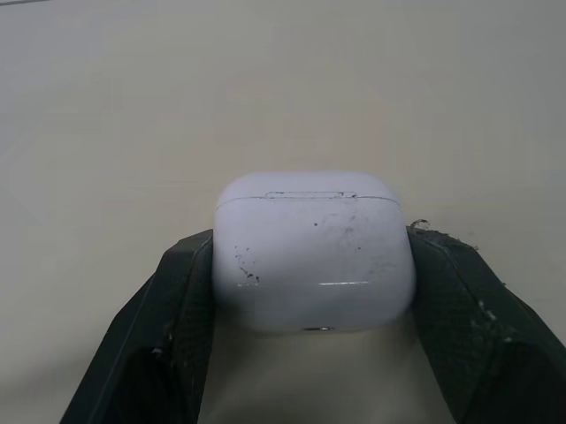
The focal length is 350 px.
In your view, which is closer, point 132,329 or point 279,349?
point 132,329

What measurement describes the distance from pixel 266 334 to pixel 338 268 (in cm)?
2.3

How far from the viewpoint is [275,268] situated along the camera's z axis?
0.254ft

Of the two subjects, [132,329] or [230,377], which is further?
[230,377]

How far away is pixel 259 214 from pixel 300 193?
1.2 centimetres

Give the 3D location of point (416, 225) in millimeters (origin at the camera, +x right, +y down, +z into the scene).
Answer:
(37, 3, 98)

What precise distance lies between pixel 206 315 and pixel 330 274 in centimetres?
2.9

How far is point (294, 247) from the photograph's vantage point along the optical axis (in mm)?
79

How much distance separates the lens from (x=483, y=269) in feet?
0.225

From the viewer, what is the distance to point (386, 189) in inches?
3.64

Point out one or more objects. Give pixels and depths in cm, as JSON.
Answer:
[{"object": "earbud case", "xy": [315, 253], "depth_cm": 7.8}]

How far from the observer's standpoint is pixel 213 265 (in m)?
0.083

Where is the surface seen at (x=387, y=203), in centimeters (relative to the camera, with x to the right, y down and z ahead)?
(2.6, -0.3, 8.8)

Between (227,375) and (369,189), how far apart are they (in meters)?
0.058

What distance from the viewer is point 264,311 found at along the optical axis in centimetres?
7.8

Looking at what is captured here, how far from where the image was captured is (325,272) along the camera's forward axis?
0.253ft

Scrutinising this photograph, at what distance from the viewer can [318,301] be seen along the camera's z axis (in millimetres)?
77
